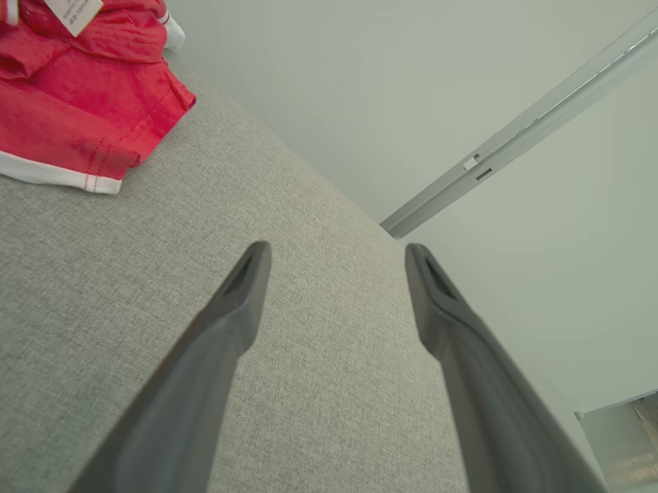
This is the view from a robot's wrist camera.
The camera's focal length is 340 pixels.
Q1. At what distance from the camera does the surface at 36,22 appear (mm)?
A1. 174 millimetres.

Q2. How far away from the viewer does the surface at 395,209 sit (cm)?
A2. 78.0 centimetres.

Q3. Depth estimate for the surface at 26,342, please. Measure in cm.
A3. 13.2 centimetres.

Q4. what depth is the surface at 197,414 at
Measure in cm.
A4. 6.3 centimetres.

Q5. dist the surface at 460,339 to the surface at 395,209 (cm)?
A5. 72.4 centimetres.

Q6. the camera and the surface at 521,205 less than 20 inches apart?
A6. No.

